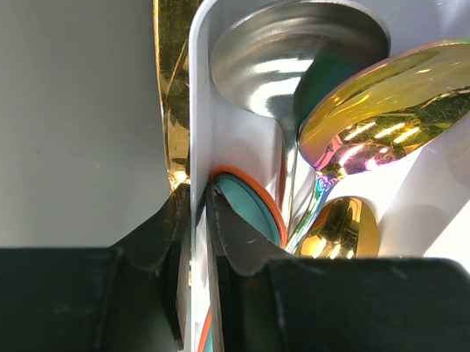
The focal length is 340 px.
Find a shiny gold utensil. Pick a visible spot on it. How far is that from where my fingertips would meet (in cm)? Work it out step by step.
Where the fingertips would meet: pixel (197, 191), depth ~ 14.9 cm
Shiny gold utensil: pixel (344, 231), depth ~ 15.2 cm
Ahead = object depth - fingertip depth = 15.2 - 14.9 = 0.3 cm
Right of the fingertips ~ 6.6 cm
Down from the fingertips ~ 1.9 cm
Distance = sqrt(ahead**2 + right**2 + down**2) = sqrt(0.3**2 + 6.6**2 + 1.9**2) = 6.9 cm
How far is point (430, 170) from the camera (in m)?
0.134
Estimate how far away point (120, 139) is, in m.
0.152
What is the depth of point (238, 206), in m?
0.136
